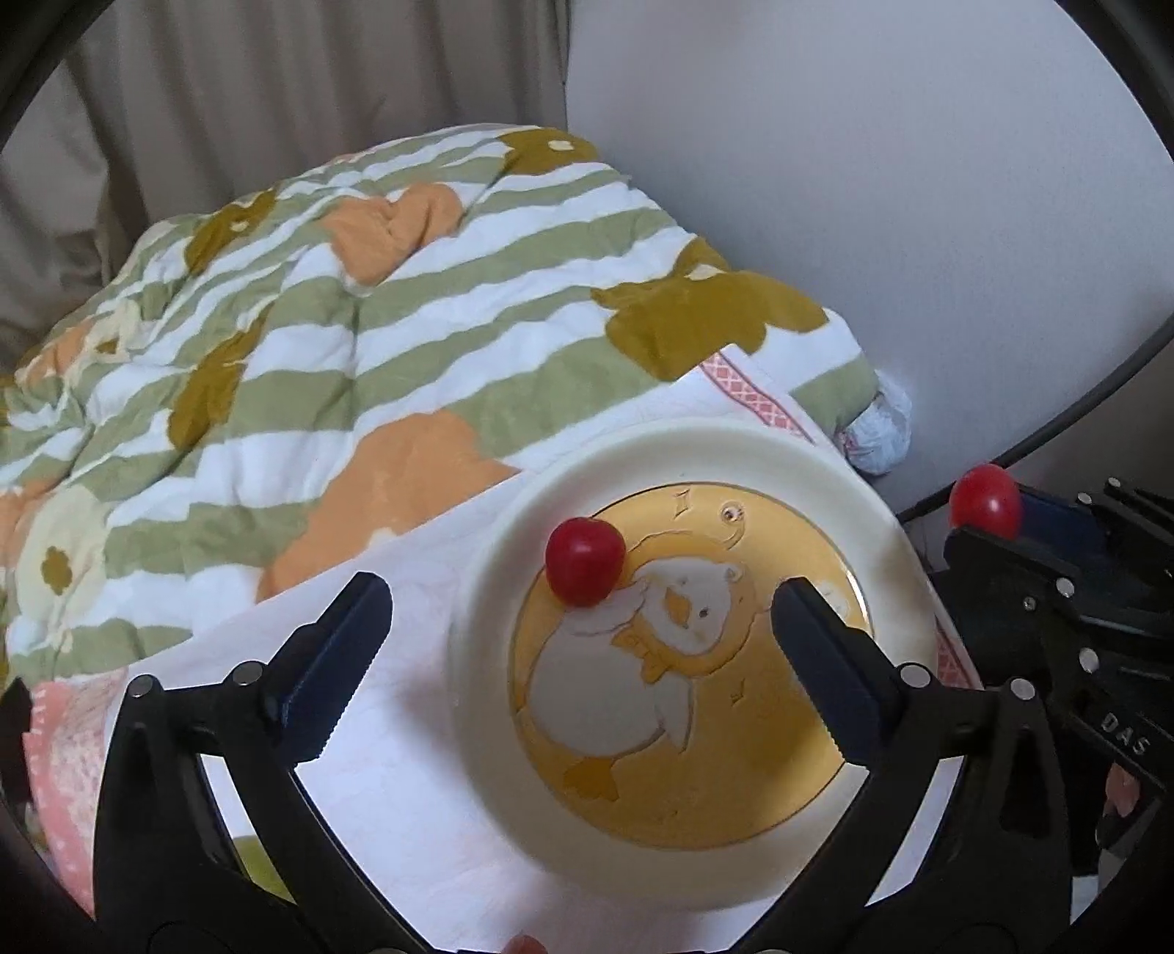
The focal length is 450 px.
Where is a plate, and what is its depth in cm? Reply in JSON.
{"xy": [642, 740], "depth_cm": 14.7}
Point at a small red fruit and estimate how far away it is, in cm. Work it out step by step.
Location: (585, 548)
Edges: (545, 553), (621, 572)
Span in pixels = √((621 − 545)² + (572 − 553)²) = 78 px
Physical span ≈ 2.9 cm
Depth = focal length × physical span ÷ span in pixels = 450 × 2.9 ÷ 78 = 16.7 cm
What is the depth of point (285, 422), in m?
0.373
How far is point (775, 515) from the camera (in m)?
0.196
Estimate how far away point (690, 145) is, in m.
0.680
